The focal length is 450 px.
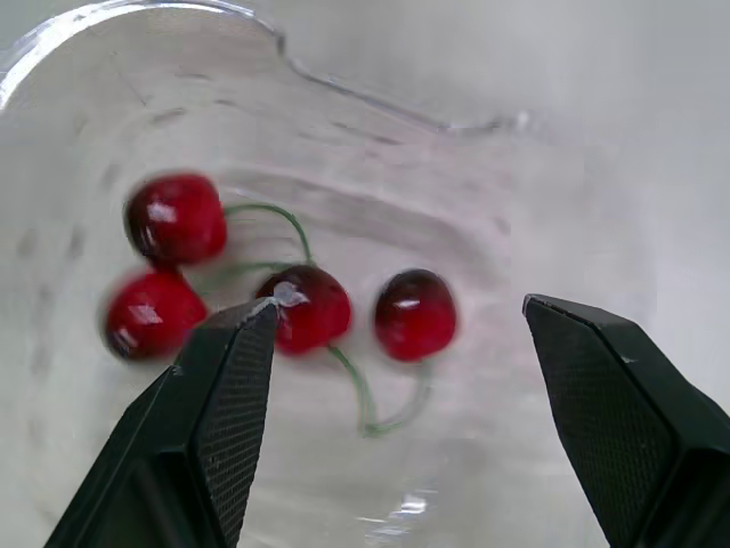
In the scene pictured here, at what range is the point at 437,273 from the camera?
0.184 meters

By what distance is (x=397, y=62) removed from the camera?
18.6 centimetres

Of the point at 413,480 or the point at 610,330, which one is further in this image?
the point at 413,480

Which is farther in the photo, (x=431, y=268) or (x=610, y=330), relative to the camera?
(x=431, y=268)

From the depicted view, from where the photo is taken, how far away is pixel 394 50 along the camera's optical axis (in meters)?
0.186

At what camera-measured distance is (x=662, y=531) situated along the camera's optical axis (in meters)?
0.061

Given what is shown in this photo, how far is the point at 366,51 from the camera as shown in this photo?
0.603 ft

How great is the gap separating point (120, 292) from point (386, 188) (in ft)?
0.341

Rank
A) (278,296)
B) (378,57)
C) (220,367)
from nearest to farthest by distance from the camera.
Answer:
(220,367) → (278,296) → (378,57)

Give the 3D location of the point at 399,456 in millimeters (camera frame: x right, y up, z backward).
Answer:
(13, -70, -174)

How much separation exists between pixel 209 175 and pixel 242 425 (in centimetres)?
12.3

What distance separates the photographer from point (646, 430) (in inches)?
2.41

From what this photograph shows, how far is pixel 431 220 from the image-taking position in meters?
0.185

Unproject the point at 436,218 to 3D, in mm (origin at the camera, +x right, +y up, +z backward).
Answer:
(29, 24, -185)

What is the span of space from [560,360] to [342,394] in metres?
0.102

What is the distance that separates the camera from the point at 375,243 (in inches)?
7.11

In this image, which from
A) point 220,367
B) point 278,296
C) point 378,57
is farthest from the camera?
point 378,57

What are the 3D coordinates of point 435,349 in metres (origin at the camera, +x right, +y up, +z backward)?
(0.025, -0.027, -0.162)

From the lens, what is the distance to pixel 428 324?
6.14 inches

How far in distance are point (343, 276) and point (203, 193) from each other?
60 mm

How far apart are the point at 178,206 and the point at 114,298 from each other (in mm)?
35

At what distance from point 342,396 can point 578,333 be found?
11.1 centimetres

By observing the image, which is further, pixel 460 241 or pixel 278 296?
pixel 460 241
